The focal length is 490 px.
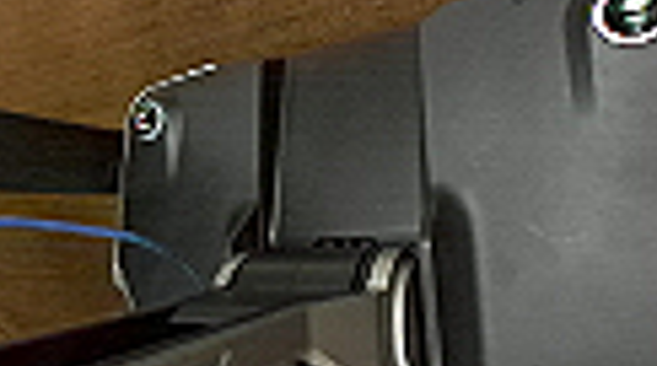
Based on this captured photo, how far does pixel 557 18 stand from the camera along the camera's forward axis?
422 mm

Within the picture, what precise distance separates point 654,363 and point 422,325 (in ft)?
0.54

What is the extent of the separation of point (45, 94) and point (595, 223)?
3.629 feet

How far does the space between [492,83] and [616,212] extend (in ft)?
0.47

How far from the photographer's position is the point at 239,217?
1.778 feet

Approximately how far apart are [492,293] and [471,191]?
0.09m

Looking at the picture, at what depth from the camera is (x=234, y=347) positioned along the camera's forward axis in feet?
0.78

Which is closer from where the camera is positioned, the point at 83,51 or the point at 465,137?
the point at 465,137

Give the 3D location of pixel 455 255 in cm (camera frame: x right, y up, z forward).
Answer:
(10.7, -6.2, 42.3)

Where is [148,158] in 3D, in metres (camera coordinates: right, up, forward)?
(-0.238, 0.032, 0.631)

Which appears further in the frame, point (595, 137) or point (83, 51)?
point (83, 51)

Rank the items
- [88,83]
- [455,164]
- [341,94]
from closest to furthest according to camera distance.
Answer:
1. [455,164]
2. [341,94]
3. [88,83]

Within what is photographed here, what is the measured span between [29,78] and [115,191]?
528 millimetres

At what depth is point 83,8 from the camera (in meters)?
1.01

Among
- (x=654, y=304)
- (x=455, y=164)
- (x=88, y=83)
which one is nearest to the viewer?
(x=654, y=304)

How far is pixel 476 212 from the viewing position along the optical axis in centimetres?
42.4

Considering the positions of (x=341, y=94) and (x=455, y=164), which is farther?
(x=341, y=94)

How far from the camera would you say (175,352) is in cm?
20.7

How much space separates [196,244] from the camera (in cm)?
57.0

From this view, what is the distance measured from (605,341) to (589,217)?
9.4 cm

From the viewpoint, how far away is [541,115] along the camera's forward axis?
0.42 m

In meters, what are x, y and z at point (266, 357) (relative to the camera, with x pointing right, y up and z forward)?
(-0.033, -0.092, 0.257)

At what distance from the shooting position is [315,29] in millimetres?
779
